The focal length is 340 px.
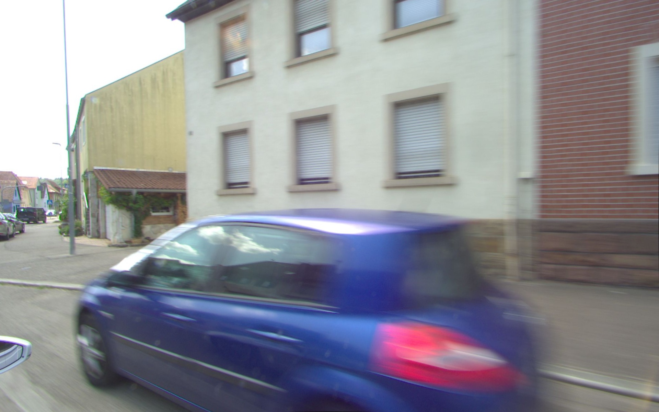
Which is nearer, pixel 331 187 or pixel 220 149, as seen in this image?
pixel 331 187

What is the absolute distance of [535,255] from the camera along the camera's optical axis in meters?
5.68

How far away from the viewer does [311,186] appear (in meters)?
7.91

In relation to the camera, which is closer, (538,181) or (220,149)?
(538,181)

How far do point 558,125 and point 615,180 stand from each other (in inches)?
45.5

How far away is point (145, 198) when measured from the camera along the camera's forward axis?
13.7 metres

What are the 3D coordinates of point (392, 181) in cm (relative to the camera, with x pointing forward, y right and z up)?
(692, 128, 62)

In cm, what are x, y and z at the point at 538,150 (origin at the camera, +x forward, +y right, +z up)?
(570, 353, 100)

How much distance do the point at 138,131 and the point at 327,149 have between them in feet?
48.6

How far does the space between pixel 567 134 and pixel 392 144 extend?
9.79 feet

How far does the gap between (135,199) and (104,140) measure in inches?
251

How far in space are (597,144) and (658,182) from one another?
0.93m

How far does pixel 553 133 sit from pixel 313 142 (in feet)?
15.8

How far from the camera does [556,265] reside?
555 cm

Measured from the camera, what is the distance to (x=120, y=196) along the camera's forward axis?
12966 millimetres

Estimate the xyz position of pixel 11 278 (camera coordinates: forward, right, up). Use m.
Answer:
(7.39, -6.99, -1.41)

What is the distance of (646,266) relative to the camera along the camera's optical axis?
4.99 metres

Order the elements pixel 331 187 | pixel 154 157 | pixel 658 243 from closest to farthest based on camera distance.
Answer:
pixel 658 243
pixel 331 187
pixel 154 157

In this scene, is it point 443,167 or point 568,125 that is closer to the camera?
point 568,125

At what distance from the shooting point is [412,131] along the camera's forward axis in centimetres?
694

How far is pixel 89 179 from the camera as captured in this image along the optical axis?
63.5 ft

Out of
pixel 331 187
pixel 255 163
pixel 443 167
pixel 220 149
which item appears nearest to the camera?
pixel 443 167

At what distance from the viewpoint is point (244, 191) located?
354 inches
